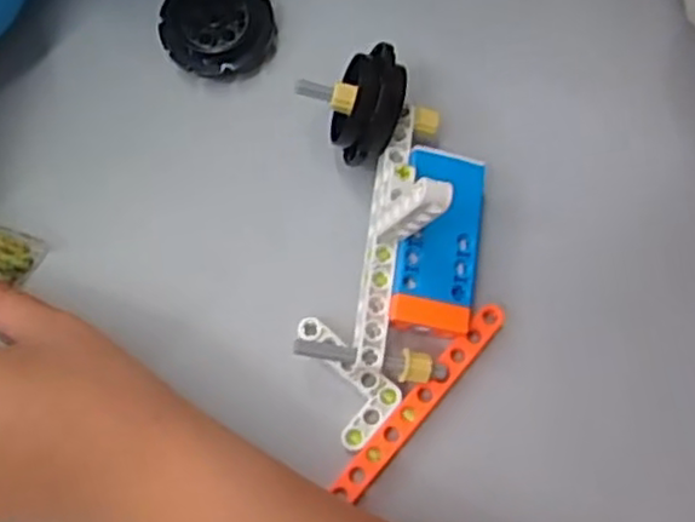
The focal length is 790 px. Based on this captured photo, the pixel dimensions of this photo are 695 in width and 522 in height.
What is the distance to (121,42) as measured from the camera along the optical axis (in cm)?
35.4

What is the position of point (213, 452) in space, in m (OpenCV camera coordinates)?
(-0.044, 0.063, 0.259)

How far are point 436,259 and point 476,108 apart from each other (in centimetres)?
7.9

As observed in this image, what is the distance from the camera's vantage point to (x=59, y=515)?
25.3cm

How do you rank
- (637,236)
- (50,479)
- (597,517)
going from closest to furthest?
(50,479) → (597,517) → (637,236)

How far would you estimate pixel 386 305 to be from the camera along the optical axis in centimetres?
30.0

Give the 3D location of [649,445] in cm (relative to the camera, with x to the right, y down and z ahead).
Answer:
(11.9, 7.3, 31.4)

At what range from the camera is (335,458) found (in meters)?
0.300

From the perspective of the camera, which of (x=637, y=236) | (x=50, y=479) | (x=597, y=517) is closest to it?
(x=50, y=479)

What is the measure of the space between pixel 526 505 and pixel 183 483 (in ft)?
0.442

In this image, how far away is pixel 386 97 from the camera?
30.2 cm

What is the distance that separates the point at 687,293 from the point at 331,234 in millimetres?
149

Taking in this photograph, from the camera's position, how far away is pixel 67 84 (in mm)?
351

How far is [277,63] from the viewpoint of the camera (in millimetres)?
353

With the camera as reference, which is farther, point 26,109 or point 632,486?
point 26,109

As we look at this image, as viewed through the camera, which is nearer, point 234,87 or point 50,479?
point 50,479

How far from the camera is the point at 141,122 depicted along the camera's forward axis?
0.349 m

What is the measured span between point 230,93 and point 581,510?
22.5 centimetres

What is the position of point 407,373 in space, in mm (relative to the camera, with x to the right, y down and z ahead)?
(23, 43, 300)

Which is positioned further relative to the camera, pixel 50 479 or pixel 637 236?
pixel 637 236

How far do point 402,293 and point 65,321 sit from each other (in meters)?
0.123

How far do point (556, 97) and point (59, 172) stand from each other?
8.53 inches

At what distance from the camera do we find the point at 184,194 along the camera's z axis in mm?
341
